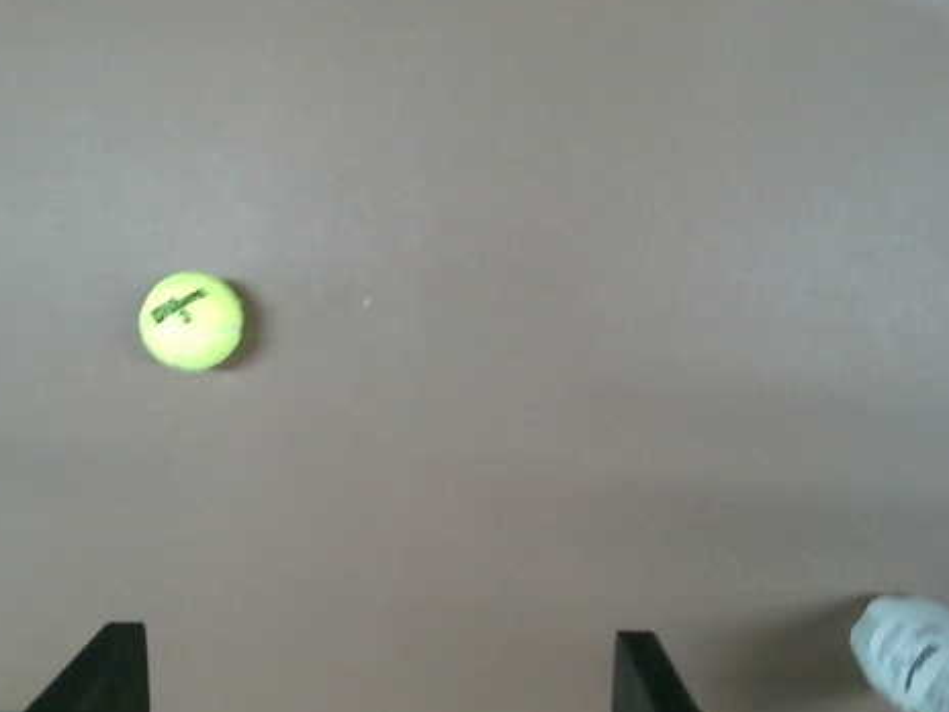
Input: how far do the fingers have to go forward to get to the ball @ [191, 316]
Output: About 37.7 cm.
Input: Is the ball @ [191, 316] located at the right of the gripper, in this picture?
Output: No.
